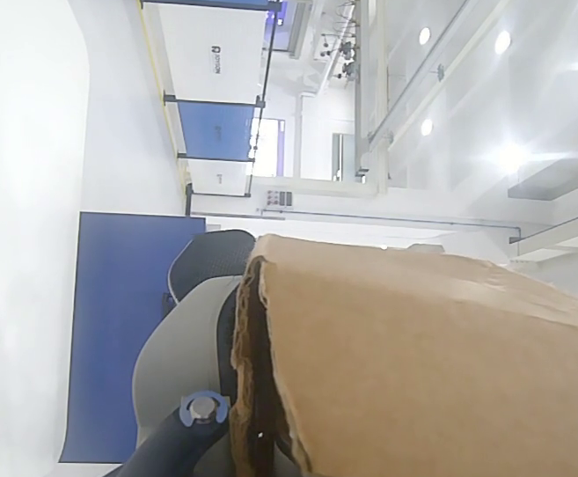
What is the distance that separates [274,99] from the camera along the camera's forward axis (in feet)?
22.780

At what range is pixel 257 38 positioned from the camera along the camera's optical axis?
392.9 centimetres

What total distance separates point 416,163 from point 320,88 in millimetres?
1893

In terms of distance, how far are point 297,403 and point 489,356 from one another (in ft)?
0.121

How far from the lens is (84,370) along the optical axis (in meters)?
0.570

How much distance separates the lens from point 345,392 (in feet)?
0.214

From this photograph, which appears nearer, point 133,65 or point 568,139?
point 133,65

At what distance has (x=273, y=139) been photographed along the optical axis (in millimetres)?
6873

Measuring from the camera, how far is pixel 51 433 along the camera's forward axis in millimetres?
476

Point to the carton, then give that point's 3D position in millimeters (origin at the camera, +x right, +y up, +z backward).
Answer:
(502,419), at (35, -29, -65)

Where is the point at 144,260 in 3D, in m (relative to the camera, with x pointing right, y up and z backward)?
(-0.230, -0.033, -0.664)

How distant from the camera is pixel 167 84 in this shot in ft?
14.491

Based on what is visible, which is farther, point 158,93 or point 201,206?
point 201,206

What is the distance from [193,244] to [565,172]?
5799 mm

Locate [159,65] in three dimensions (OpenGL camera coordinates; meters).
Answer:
(-1.230, 1.625, -4.219)

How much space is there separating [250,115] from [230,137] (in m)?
0.466

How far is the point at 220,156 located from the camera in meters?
5.548

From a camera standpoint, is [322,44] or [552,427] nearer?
[552,427]
